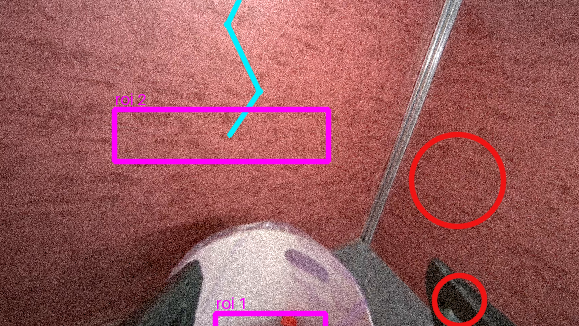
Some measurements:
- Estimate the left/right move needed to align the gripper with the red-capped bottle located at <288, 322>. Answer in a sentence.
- Lining my fingers up with the red-capped bottle located at <288, 322> takes a sideways move of 1.7in left.
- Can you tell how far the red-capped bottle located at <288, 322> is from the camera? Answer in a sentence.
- From the lens, the red-capped bottle located at <288, 322> is about 16.4in away.
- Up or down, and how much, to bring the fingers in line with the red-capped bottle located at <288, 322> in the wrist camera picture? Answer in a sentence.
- In the eye-in-hand camera, the up/down gap between the gripper's aim and the red-capped bottle located at <288, 322> is 14.7in down.
